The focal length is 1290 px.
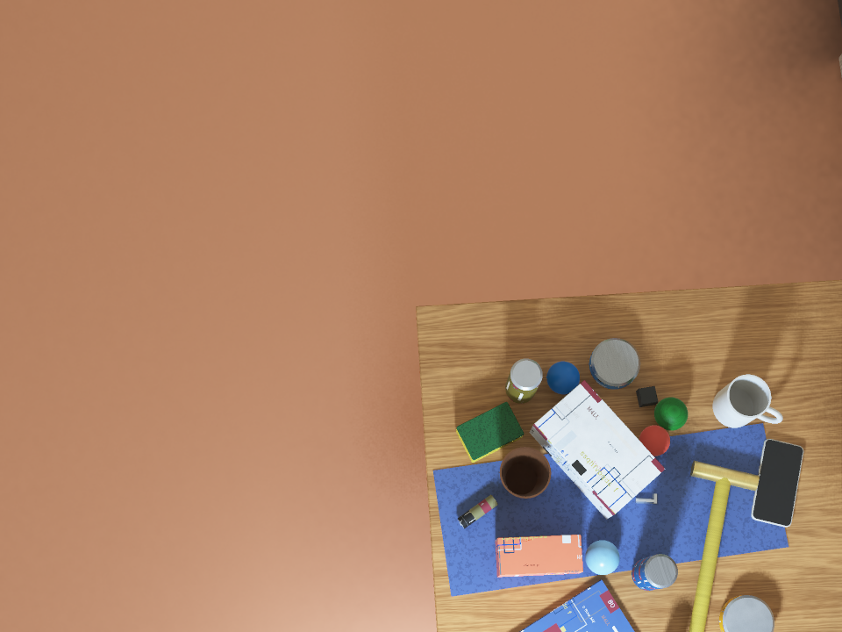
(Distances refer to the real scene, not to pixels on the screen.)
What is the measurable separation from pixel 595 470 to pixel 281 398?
1159mm

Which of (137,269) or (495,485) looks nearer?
(495,485)

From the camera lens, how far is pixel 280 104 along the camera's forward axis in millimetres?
3259

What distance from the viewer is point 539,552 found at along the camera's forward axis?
209.2 centimetres

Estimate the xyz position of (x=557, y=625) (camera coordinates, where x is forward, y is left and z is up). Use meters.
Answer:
(2.124, -0.225, -0.510)

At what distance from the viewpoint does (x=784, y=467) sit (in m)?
2.187

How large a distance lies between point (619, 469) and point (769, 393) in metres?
0.278

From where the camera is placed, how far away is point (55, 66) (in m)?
3.282

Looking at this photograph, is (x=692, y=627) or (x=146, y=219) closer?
(x=692, y=627)

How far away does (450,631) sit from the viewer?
6.997 ft

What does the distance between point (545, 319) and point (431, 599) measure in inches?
38.66

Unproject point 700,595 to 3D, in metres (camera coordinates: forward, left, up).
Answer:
(2.122, -0.461, -0.461)

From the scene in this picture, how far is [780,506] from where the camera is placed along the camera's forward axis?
217.2 centimetres

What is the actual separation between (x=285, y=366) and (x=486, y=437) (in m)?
1.031

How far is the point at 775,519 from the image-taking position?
216.7 centimetres

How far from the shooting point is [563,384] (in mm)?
2179

